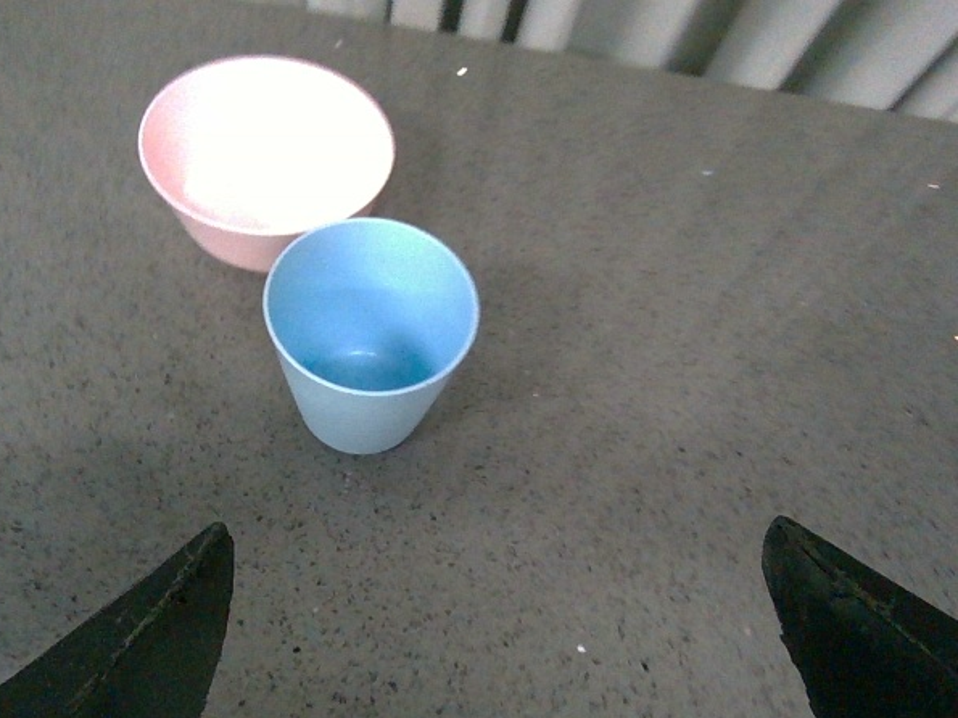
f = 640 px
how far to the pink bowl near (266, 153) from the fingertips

It measures 318 millimeters.

